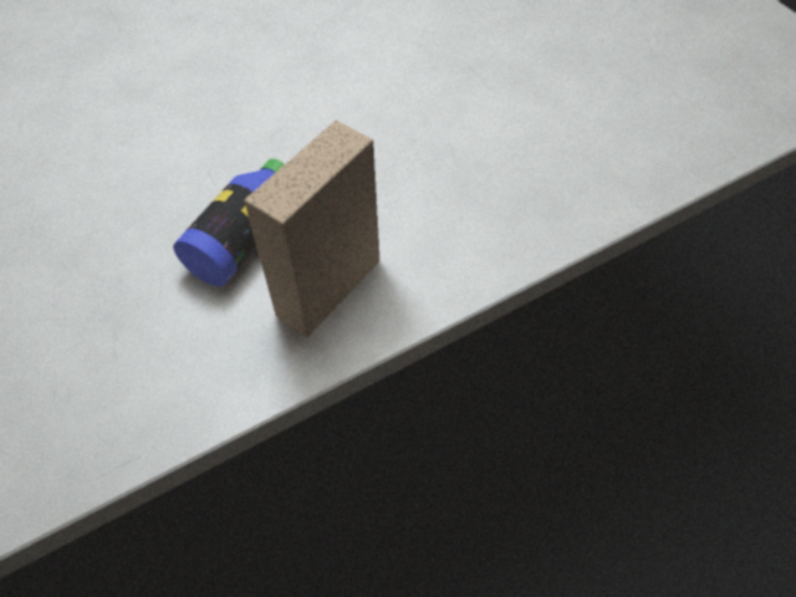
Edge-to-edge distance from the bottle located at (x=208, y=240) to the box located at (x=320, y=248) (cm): 4.7 centimeters
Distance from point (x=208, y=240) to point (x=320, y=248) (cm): 11.3 centimeters
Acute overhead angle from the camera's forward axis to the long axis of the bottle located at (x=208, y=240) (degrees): 30 deg
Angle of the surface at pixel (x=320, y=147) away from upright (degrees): 90 deg
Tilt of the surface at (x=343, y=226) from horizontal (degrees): 90 deg
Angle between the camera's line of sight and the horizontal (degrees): 56 deg
